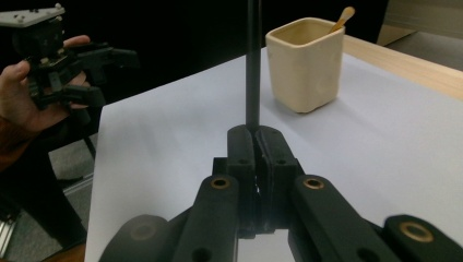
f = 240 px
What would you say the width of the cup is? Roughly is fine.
The physical width of the cup comes out to 98 mm.

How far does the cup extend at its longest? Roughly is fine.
At its longest, the cup measures roughly 138 mm.

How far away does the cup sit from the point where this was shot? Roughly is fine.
Along the camera's viewing axis, the cup is 285 mm out.

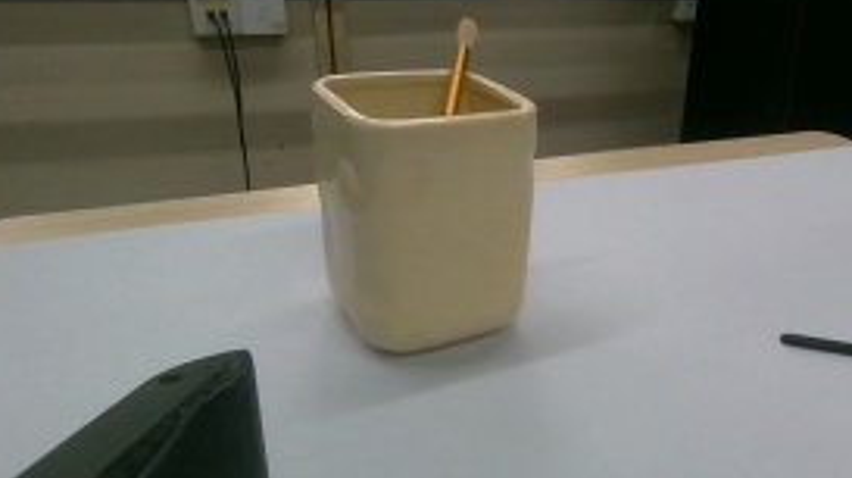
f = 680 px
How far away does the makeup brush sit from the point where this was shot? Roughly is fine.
Along the camera's viewing axis, the makeup brush is 326 mm out.

